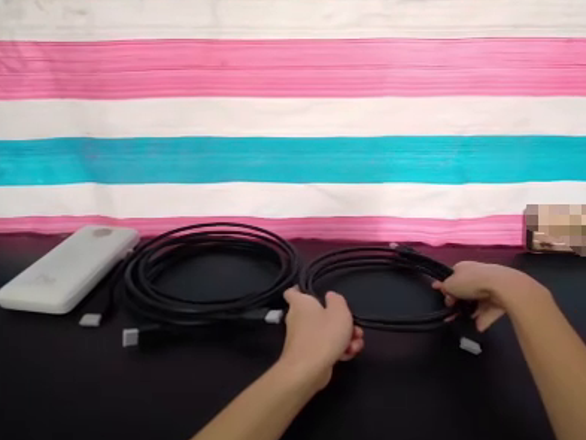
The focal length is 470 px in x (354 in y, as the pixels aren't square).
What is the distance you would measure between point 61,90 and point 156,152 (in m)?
0.117

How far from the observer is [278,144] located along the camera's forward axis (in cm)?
48.6

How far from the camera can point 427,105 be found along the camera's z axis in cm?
44.7

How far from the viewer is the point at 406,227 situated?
0.548 m

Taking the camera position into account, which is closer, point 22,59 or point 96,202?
point 22,59

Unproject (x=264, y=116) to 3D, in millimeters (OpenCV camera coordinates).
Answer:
(-29, -138, 460)

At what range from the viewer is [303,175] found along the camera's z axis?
0.513 metres

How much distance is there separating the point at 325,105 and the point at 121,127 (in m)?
0.209

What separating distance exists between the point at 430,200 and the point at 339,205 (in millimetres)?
105

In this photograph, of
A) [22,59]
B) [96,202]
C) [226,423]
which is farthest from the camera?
[96,202]

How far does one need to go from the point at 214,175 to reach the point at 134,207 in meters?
0.122

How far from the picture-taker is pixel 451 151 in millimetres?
486

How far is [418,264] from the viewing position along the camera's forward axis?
51.0 centimetres

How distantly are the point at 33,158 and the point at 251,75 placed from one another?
0.266 meters

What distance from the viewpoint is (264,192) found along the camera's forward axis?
0.551 metres

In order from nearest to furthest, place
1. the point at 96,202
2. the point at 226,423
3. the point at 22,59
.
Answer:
the point at 226,423
the point at 22,59
the point at 96,202

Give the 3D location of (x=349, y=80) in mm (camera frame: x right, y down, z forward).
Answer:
(54, -178, 433)

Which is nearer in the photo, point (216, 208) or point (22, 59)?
point (22, 59)

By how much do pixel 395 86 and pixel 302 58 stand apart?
9.7cm

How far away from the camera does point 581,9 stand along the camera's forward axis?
372mm

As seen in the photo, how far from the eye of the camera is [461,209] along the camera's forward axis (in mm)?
534

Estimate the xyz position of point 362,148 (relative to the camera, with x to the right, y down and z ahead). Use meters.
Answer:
(0.074, -0.100, 0.488)
